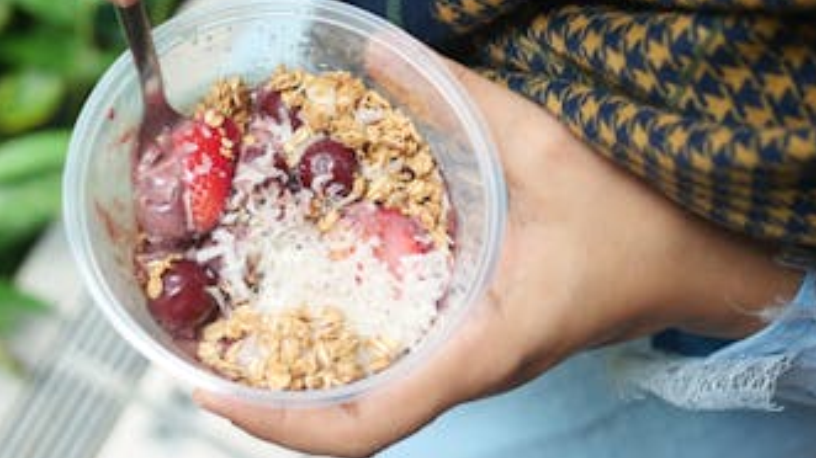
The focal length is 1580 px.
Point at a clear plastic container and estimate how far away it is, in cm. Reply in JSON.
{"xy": [257, 57], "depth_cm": 47.3}
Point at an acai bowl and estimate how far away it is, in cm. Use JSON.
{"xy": [287, 205], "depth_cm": 43.9}
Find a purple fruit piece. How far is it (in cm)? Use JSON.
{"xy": [183, 299], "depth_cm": 42.4}
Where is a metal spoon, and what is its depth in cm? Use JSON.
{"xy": [134, 13], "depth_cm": 42.3}
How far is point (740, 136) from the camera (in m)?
0.374
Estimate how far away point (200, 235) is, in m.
0.439
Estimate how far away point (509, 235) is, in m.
0.426
